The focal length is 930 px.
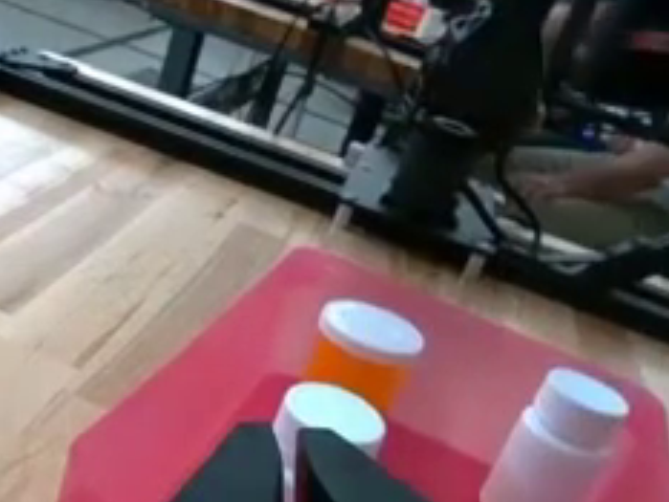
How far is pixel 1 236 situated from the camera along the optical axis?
0.513 meters

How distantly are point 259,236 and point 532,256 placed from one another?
0.218 meters

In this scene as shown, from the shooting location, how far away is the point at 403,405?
473 mm

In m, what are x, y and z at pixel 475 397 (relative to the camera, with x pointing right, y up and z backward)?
(0.067, -0.072, -0.461)

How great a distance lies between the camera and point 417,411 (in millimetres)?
471

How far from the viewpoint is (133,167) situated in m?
0.694

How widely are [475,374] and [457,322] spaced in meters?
0.027

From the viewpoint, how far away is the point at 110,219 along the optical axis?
0.588 meters

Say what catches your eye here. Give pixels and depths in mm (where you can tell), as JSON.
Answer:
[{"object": "tilted white bottle", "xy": [549, 448], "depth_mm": 398}, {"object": "white cap", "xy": [334, 420]}, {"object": "orange pill bottle", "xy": [368, 337], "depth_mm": 391}]

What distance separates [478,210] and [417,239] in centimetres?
6.4

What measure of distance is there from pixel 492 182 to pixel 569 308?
119 millimetres

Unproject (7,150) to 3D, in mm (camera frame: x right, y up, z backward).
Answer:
(-230, 71, -636)

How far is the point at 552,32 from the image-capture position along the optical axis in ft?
2.215

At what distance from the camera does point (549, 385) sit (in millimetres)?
402

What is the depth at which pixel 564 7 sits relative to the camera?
26.02 inches

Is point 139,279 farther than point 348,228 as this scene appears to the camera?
No

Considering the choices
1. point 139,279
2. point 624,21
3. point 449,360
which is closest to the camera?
point 624,21

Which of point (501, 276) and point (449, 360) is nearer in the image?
point (449, 360)
